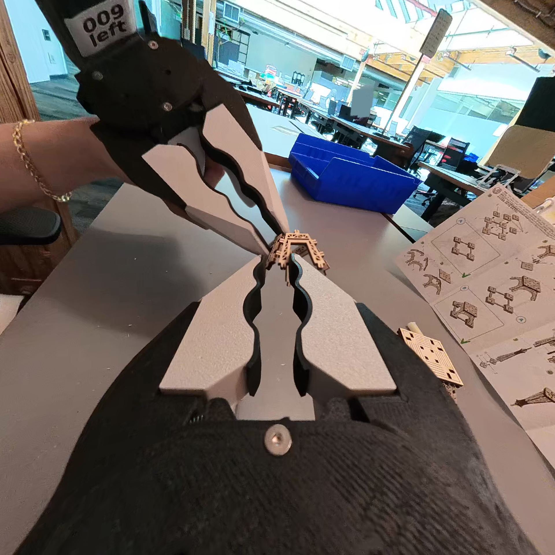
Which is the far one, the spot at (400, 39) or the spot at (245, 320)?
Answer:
The spot at (400, 39).
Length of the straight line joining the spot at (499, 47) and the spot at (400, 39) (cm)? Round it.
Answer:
About 194 cm.
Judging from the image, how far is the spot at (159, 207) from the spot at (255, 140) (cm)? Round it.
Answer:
About 25 cm.
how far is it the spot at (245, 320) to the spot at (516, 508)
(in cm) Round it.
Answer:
About 26 cm.
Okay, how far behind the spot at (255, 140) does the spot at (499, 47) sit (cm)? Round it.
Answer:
About 452 cm.
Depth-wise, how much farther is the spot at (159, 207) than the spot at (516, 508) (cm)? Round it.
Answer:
About 17 cm.
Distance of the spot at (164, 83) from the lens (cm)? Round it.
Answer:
About 15 cm.
